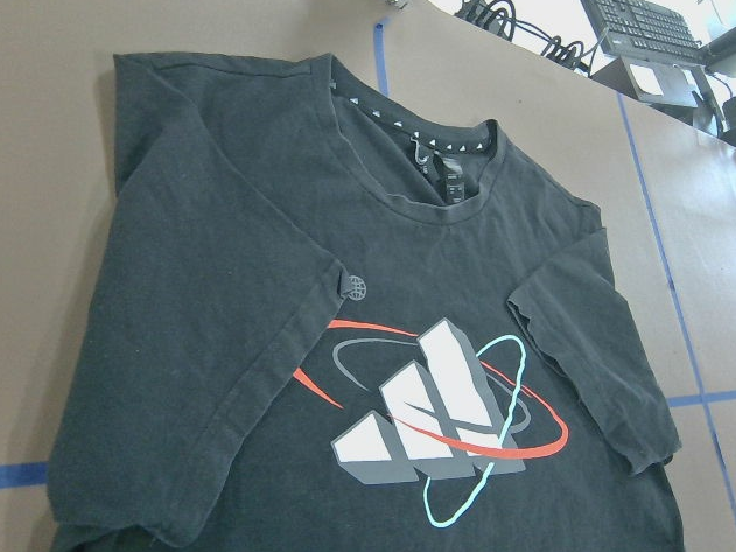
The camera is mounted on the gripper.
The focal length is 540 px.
Who's farther from the camera here, the point at [95, 198] or the point at [202, 77]? Answer: the point at [202, 77]
The point at [492, 516] closer than 22 cm to the lens? Answer: no
Which of these two is further from the camera: the point at [214, 139], the point at [84, 201]? Answer: the point at [214, 139]
Camera-to-point at [577, 490] range? (Unit: centimeters) A rough figure will do. Answer: 43 cm
Is the point at [127, 88] less than 60 cm out from the lens? Answer: yes
How far do you reckon the point at [127, 88] is from the point at [84, 201]? (Unit: centimeters) A rough figure will do. Answer: 8 cm
